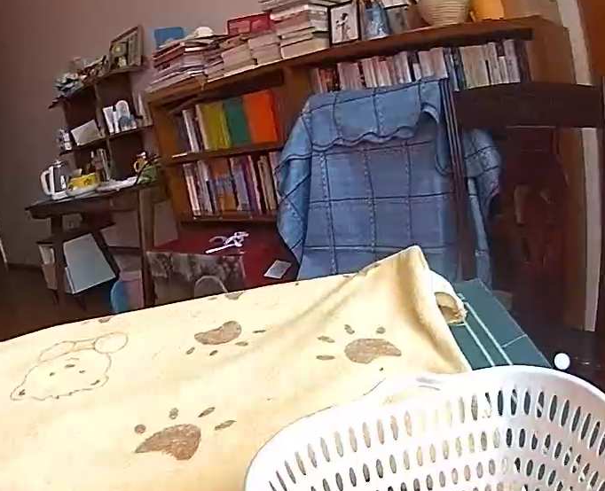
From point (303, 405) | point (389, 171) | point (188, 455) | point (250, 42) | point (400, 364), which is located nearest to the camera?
point (188, 455)

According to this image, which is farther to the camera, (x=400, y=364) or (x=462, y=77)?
(x=462, y=77)

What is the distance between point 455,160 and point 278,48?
29.15 inches

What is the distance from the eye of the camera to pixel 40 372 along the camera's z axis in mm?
461

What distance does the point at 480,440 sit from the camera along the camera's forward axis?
249 mm

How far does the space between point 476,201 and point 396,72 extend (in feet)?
1.601

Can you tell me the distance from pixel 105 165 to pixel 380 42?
1.832 metres

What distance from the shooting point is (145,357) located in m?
0.469

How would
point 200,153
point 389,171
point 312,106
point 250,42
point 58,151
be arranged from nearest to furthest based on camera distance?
point 389,171, point 312,106, point 250,42, point 200,153, point 58,151

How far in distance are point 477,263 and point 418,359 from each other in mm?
901

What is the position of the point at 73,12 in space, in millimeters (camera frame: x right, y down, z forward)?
(-1289, -1485, 2895)

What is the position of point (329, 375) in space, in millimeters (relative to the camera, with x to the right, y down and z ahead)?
(20, 93, 388)

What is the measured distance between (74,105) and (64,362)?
9.219 ft

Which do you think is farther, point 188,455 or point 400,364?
point 400,364

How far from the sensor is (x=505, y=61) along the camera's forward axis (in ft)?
4.146

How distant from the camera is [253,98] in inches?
75.92

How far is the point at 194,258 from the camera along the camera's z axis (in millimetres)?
1748

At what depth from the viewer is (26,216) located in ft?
14.105

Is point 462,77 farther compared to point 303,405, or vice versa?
point 462,77

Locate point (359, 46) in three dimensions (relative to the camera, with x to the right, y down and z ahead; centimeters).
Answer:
(17.3, -57.8, 149.5)

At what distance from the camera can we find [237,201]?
2109 mm

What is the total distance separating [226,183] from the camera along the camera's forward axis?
2.123m

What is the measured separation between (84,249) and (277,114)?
1.862 meters
